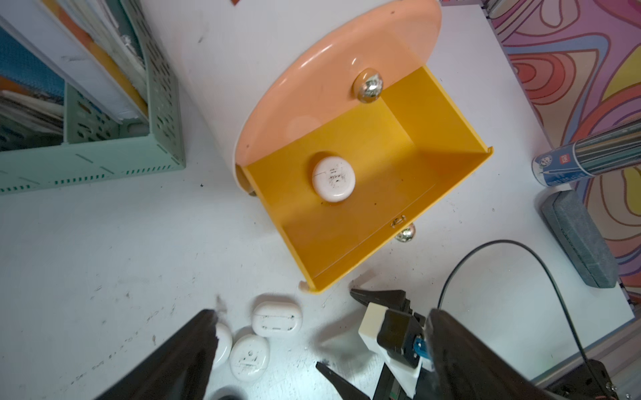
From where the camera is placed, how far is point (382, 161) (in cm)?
28.8

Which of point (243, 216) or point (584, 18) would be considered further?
point (584, 18)

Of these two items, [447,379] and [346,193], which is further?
[346,193]

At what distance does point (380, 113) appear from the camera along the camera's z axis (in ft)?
1.001

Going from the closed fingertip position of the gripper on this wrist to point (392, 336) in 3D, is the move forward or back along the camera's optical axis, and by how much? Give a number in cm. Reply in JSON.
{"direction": "forward", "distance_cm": 9.4}

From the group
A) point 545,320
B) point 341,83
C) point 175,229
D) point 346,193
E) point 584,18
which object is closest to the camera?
point 341,83

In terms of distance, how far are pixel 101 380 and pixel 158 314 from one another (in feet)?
0.265

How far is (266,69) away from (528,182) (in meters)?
0.552

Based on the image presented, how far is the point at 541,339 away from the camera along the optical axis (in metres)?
0.374

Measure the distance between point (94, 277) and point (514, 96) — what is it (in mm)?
811

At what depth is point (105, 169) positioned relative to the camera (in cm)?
28.8

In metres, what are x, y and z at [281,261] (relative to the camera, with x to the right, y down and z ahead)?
(-0.058, 0.089, 0.329)

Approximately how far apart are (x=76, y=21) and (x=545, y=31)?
0.818m

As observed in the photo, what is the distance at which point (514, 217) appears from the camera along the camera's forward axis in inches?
16.61

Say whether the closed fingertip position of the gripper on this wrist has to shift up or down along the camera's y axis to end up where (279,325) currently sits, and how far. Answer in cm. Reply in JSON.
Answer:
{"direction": "down", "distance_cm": 10.5}

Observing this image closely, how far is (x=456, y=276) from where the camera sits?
0.372 m

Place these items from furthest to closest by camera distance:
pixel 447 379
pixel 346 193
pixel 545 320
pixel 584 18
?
pixel 584 18 → pixel 545 320 → pixel 346 193 → pixel 447 379

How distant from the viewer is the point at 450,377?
0.082 meters

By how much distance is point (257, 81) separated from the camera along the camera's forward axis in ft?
0.431

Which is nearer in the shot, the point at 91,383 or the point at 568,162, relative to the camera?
the point at 91,383

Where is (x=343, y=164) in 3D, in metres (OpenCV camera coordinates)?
(0.025, -0.034, 0.254)

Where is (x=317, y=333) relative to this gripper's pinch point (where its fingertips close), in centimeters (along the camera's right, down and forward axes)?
(-0.6, 13.0, 21.9)

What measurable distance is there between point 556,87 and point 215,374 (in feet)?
2.750

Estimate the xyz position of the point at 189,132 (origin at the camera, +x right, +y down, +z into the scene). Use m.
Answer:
(-0.207, -0.093, 0.350)

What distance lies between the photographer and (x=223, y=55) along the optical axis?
140 millimetres

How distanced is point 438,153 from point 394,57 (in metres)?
0.145

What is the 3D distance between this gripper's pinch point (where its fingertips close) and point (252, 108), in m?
0.116
